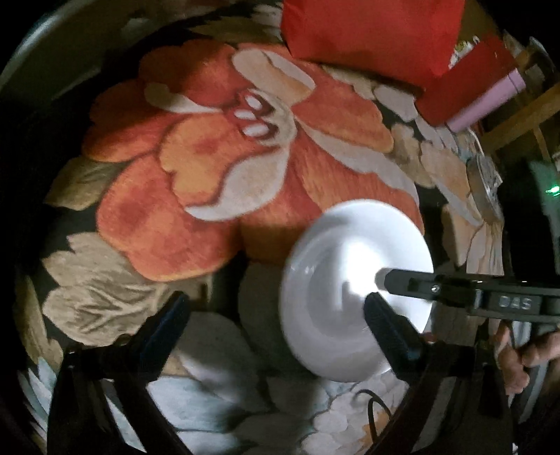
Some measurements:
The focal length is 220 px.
(1) So how far away from us is the floral rug at 209,174 in this picture?
Solution: 15.8 centimetres.
(2) From where the camera is, is the point at 193,120 the more distant one compared to the point at 432,137? Write 1 for yes and 0 for no.
Solution: 0
(3) Find out if the point at 304,98 is farther than 33 centimetres from the camera
Write 1 for yes and 0 for no.
Solution: 0
(4) Is distance camera to the point at 211,291 smaller than 24 centimetres? Write 1 for yes and 0 for no.
Solution: 1
(5) Of the point at 237,114 and the point at 457,292, which has the smaller depth?
Solution: The point at 457,292.
(6) Depth estimate for the point at 296,173, please.
Solution: 17.7 centimetres.
(7) how far between the floral rug at 209,174 and the point at 237,114
Solution: 6.9 centimetres.
(8) Give an estimate of the distance between the point at 432,137 and the point at 304,98.
Solution: 23.0 centimetres.
